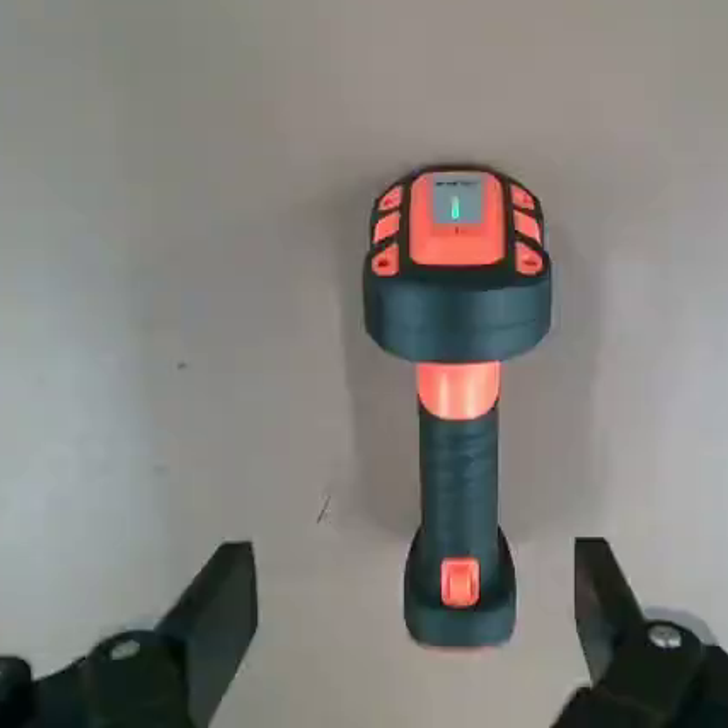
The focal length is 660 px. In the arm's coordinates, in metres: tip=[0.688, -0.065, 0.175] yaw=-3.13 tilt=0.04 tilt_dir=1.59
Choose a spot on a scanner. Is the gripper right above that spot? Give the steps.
Scanner: at (456, 403)
Where the gripper would land: (433, 431)
Gap right in the image ≈ 0.008 m
Gap up in the image ≈ 0.011 m
Image right, in the arm's axes = (cos(yaw), sin(yaw)) = (cos(-3.13), sin(-3.13)) = (-1.000, -0.012)
Image up, in the arm's axes = (-sin(yaw), cos(yaw)) = (0.012, -1.000)
Move = gap right · image right + gap up · image up = 0.008 · (-1.000, -0.012) + 0.011 · (0.012, -1.000) = (-0.008, -0.011) m
New position = tip + move = (0.688, -0.065) + (-0.008, -0.011) = (0.680, -0.076) m
Distance to move = √((-0.008)² + (-0.011)²) = 0.014 m
Lined up (within 0.02 m)? 0.014 < 0.02, so yes
